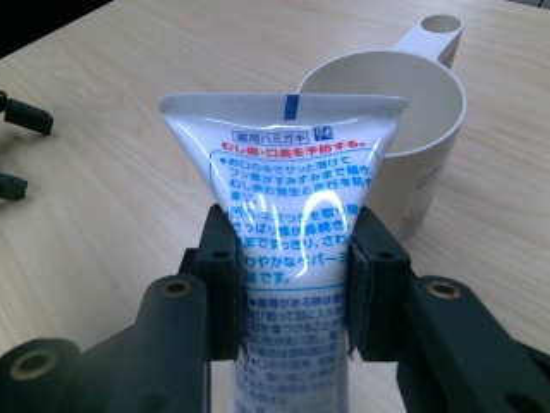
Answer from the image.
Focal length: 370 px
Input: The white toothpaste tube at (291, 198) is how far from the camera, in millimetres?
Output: approx. 86 millimetres
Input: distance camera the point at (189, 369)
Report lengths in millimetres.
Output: approx. 50 millimetres
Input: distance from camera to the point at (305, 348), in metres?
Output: approx. 0.084 metres
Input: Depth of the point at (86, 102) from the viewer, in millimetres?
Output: approx. 376 millimetres
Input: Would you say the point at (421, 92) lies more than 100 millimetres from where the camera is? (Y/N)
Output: Y
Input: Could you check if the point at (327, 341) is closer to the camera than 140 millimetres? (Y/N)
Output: Y
